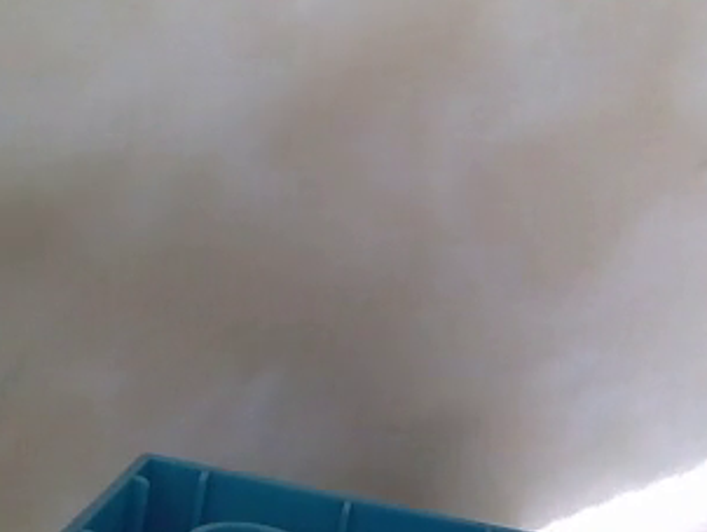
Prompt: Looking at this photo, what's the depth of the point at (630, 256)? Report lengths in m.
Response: Looks like 0.133m.

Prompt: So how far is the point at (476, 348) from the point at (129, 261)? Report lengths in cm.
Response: Roughly 4.9cm.

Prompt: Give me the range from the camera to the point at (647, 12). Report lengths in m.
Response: The point at (647, 12) sits about 0.133m away.

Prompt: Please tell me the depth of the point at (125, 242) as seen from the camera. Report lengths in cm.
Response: It's roughly 12.3cm from the lens.

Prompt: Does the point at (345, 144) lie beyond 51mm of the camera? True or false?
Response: True

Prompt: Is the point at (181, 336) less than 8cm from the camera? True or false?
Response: False

